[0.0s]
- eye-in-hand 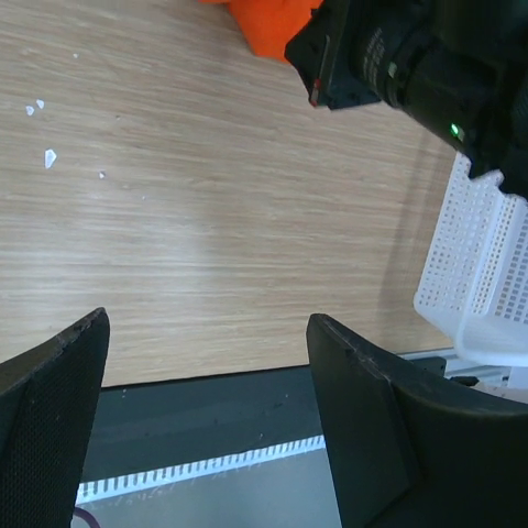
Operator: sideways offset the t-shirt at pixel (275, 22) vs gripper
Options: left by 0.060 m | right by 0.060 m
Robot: right by 0.060 m
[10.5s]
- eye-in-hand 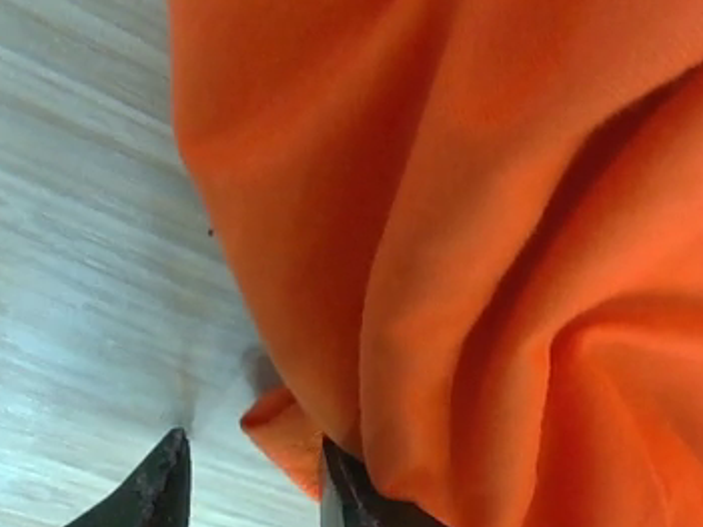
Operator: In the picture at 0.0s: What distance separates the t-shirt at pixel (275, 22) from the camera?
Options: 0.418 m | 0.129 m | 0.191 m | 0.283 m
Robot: 0.418 m
